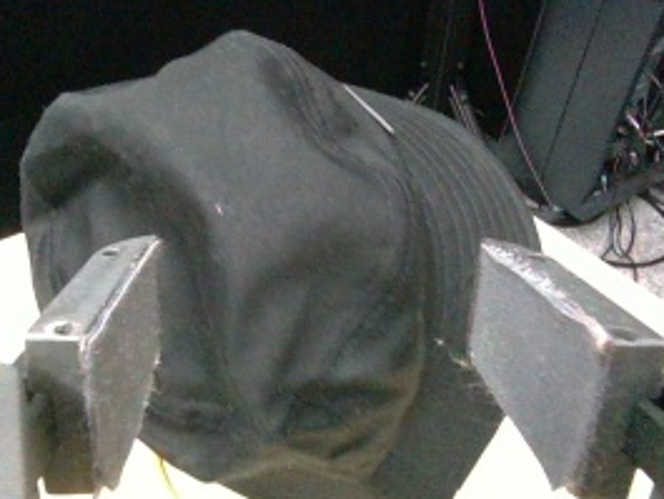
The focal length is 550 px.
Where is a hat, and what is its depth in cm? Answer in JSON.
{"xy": [271, 244], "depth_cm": 17.9}
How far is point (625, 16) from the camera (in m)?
1.130
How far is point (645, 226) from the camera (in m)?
1.463
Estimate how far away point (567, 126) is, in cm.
133.3
